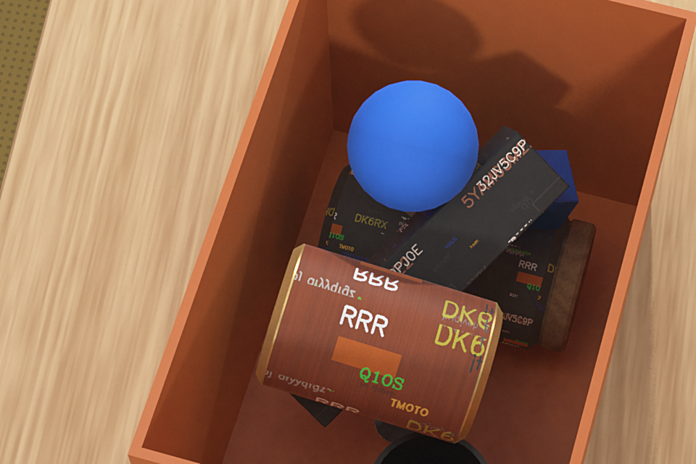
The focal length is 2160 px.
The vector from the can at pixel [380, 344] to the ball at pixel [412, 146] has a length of 0.10 m.
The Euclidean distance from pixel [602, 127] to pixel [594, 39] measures 0.09 m.
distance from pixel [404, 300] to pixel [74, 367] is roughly 0.26 m
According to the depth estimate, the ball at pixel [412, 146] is 1.07 m from the camera.
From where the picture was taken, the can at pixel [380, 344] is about 1.05 m away.
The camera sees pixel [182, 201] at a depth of 1.29 m.
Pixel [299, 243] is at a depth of 1.27 m.
